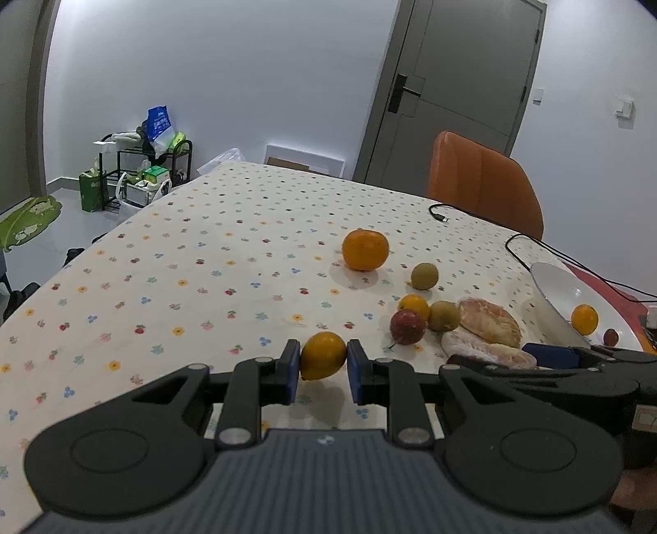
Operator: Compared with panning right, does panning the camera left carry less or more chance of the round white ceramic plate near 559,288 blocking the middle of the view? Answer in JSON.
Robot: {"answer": "less"}
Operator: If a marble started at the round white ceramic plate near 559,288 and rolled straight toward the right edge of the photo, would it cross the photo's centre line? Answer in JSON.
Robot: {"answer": "no"}
